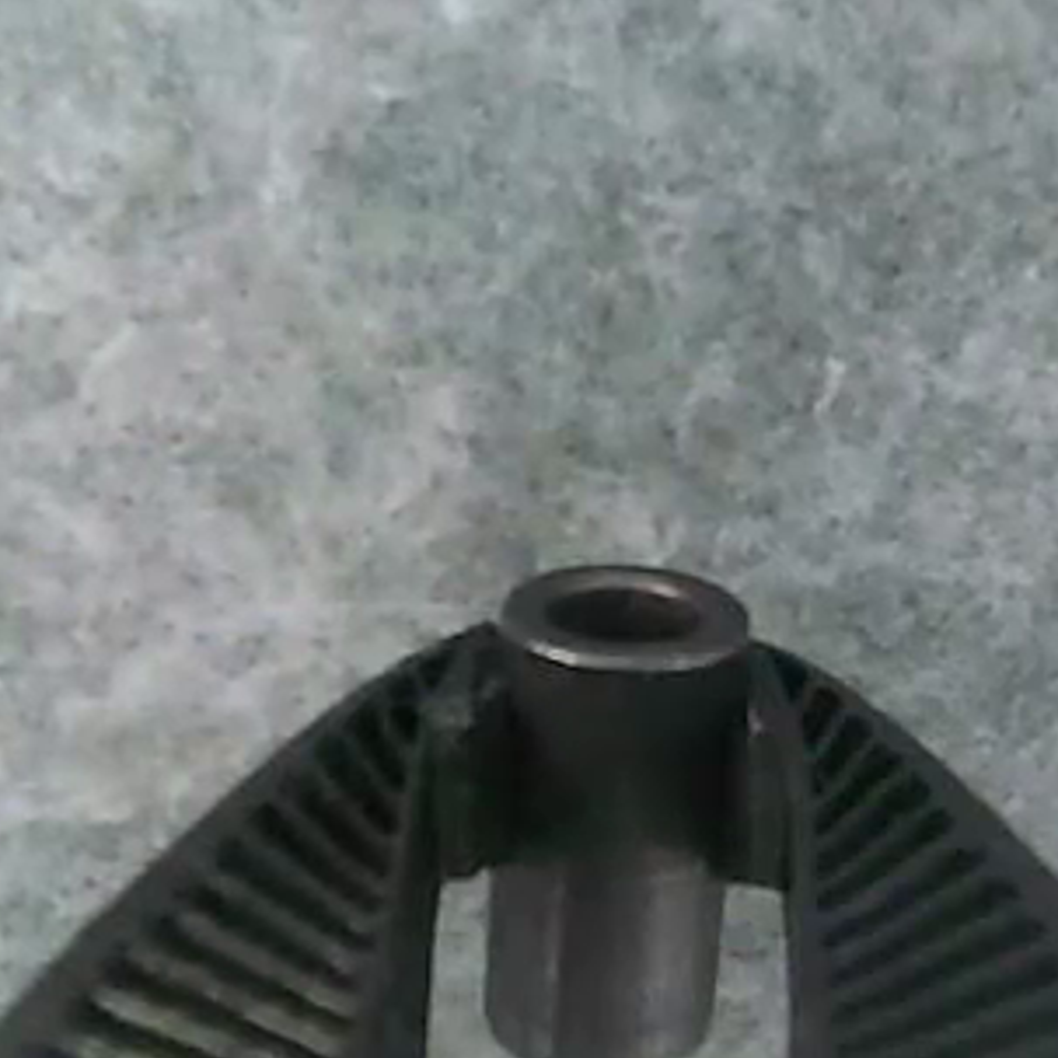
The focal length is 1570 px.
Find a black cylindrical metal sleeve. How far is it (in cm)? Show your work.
Location: (626, 658)
Opposite edges: (512, 819), (732, 826)
Span in the image = sqrt((732 - 512)^2 + (826 - 819)^2) = 220 px
Physical span: about 1.7 cm
Distance = focal length * physical span / span in the image = 1570 * 1.7 / 220 = 12.1 cm
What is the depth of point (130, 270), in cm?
13.2
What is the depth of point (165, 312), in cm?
13.3
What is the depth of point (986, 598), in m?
0.139
